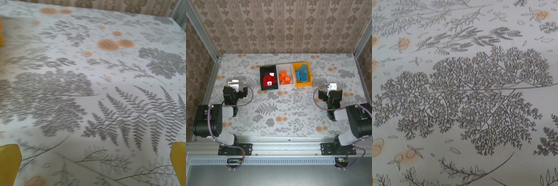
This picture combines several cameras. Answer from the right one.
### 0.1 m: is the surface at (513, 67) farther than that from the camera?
Yes.

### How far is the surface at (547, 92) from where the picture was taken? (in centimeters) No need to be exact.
21 cm.

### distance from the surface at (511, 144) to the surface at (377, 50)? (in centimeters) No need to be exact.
Around 18 cm.

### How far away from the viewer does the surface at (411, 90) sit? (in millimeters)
Close to 245 mm.

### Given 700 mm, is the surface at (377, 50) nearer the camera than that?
Yes.

